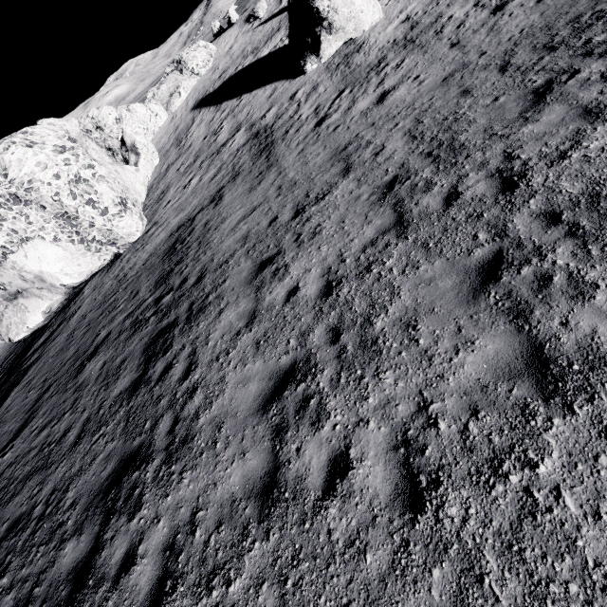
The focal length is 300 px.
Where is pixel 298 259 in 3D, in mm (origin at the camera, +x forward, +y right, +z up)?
(8195, -141, 1191)

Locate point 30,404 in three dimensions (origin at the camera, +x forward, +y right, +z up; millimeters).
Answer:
(12414, -11153, -4132)

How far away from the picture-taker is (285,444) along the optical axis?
4.96 meters

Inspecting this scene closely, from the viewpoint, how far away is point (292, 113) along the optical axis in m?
17.0

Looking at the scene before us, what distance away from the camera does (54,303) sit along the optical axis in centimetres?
1866

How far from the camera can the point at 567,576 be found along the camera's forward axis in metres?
2.70

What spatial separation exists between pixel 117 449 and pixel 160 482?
2.20 meters

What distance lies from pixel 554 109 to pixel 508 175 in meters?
2.24

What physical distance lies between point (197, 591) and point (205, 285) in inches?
304

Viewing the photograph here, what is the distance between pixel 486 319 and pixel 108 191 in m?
19.7

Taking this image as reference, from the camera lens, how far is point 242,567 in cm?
414

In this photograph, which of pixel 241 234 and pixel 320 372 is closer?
pixel 320 372

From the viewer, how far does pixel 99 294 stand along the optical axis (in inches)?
667

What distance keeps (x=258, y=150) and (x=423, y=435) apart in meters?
16.4

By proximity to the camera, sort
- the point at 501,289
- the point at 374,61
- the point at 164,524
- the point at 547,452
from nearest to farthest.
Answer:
the point at 547,452, the point at 501,289, the point at 164,524, the point at 374,61

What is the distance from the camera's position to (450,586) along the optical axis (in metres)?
3.03

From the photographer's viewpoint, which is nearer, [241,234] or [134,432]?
[134,432]

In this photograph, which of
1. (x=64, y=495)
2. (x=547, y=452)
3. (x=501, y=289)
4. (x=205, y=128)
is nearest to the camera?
(x=547, y=452)

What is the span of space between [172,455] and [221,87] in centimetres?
3181

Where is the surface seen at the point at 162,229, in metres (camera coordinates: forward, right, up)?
(17.31, -8.03, 4.19)

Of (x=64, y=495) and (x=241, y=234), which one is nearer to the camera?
(x=64, y=495)

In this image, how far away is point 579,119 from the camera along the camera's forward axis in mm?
6102

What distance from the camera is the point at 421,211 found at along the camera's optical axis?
6.80 metres
